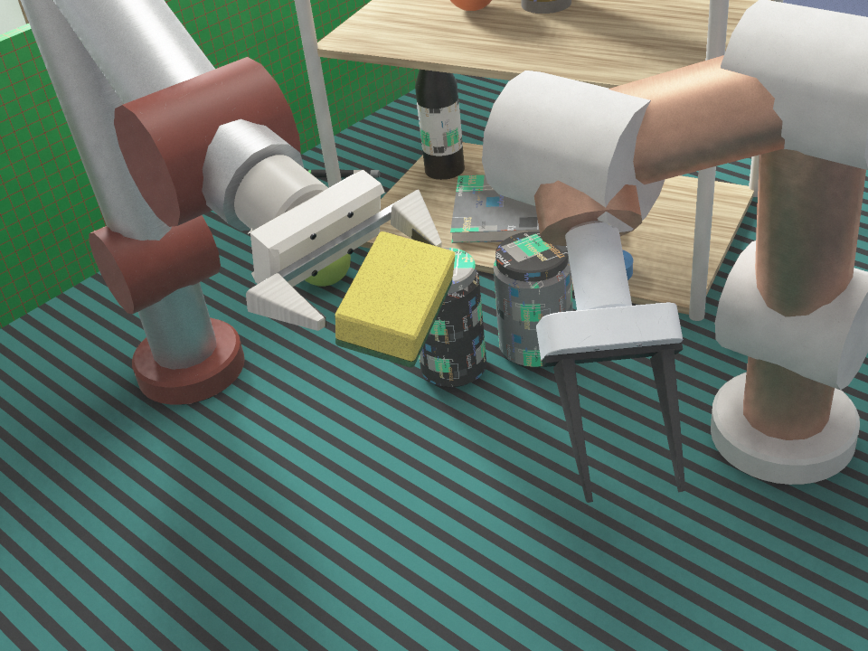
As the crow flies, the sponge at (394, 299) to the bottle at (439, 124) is 84.2 centimeters.
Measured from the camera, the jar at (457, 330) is 114.5 centimeters away.
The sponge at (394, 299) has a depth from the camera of 69.7 centimeters.
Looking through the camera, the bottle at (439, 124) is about 149.4 centimeters away.
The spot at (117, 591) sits 101.7 centimeters from the camera.
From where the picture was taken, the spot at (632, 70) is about 115.0 centimeters away.
